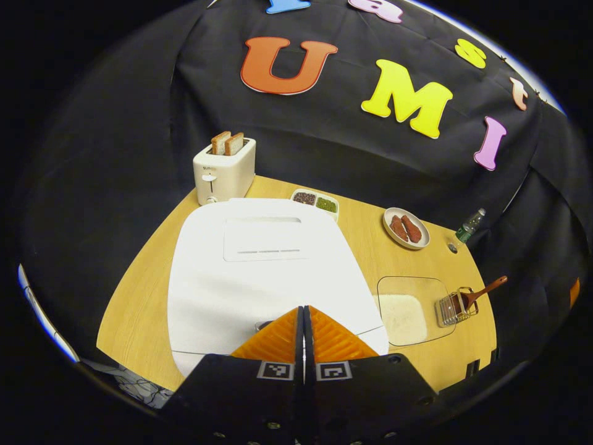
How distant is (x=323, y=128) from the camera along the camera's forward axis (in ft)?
2.00

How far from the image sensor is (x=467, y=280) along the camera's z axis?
44.9cm

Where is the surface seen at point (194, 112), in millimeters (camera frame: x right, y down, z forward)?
(-394, -469, 564)

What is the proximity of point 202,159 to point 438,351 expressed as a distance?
772 mm

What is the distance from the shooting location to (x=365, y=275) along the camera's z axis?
16.98 inches

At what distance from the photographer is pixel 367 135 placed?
60.4 centimetres

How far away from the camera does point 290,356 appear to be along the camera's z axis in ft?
0.26

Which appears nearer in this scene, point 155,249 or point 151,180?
point 155,249

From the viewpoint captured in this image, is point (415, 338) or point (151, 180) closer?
point (415, 338)

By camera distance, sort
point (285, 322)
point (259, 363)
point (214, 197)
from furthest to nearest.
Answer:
point (214, 197)
point (285, 322)
point (259, 363)

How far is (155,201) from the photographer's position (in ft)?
2.22

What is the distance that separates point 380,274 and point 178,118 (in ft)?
2.97

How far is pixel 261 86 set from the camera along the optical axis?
1.678ft

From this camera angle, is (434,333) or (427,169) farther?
(427,169)

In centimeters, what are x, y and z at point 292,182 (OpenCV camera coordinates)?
(-1.7, -18.1, 76.2)

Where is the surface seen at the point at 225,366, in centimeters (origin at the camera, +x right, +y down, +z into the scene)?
(-3.5, 7.4, 6.3)

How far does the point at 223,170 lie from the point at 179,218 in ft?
0.63

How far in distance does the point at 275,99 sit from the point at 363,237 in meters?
0.59

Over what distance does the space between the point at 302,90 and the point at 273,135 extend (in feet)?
0.70

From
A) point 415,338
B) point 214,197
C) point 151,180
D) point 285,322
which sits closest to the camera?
point 285,322

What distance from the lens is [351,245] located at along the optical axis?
1.643 ft

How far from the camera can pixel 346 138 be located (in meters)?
0.62

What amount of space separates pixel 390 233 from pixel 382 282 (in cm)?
20.6
